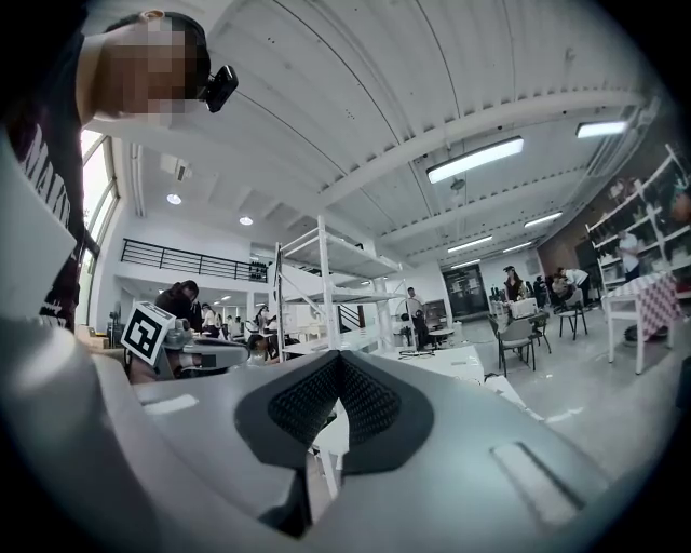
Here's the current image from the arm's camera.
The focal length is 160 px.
Input: For point (338, 157) and the oven @ (448, 366), whose distance to the camera is larger?
Output: point (338, 157)
Input: 8 m — is point (400, 226) closer than that to the camera? Answer yes or no.
Output: yes
Input: Estimate the distance from the camera to point (395, 188). Answer in m. Just the number.
Output: 2.19
Input: Point (314, 202): more than 1 m from the lens or not? Answer yes or no.
Output: yes
